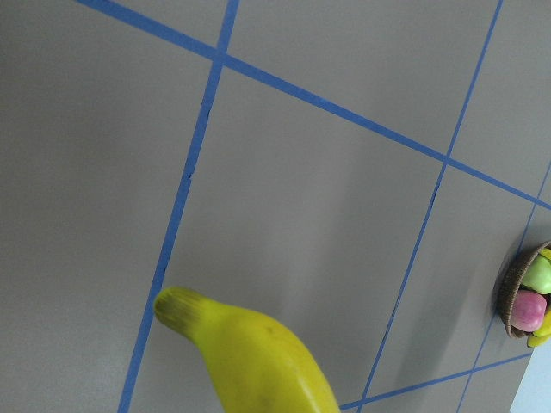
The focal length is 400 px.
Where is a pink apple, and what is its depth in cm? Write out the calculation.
Location: (529, 305)
Edges: (524, 330), (532, 291)
Size in the image = √((532 - 524)² + (330 - 291)²) = 40 px
True size ≈ 8.3 cm
Distance from the camera = focal length × true size / size in the image = 400 × 8.3 / 40 = 83.0 cm
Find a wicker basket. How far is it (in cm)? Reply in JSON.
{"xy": [513, 277], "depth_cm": 80.6}
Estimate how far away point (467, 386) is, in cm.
89.0
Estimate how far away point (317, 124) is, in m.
0.414
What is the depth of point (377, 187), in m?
0.503
